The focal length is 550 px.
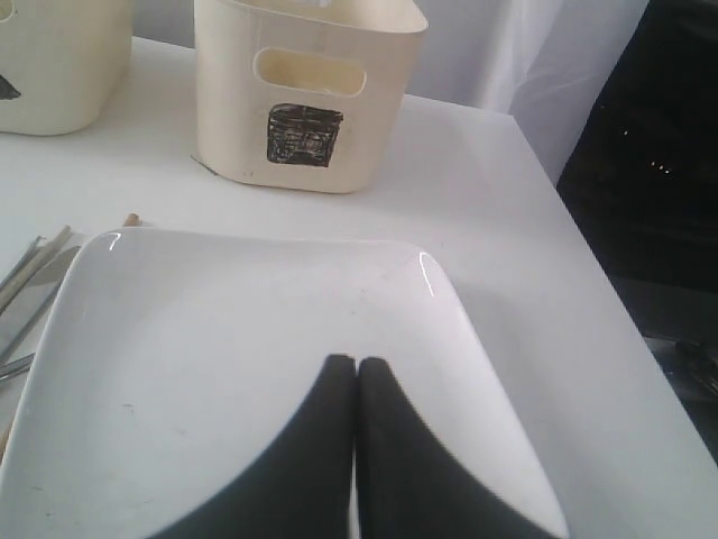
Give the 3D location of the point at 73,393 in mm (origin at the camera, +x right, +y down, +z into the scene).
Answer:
(-144, 74, 282)

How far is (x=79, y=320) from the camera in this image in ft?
1.02

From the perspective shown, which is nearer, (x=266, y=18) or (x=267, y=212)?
(x=266, y=18)

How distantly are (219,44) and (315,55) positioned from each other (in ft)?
0.22

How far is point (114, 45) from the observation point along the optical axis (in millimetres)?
522

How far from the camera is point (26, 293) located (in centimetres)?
33.3

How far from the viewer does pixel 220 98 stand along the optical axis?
0.41 metres

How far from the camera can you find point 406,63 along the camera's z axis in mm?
414

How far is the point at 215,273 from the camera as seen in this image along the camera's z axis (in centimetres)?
37.3

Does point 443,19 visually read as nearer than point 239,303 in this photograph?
No

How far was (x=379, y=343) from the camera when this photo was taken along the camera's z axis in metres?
0.36

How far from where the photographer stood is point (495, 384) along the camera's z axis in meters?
0.32

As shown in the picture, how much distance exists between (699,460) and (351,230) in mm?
287

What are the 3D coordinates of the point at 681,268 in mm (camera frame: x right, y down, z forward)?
(760, 52, 1310)

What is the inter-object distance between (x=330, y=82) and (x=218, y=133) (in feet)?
0.41

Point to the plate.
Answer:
[248,338]

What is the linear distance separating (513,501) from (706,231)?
1.20 meters
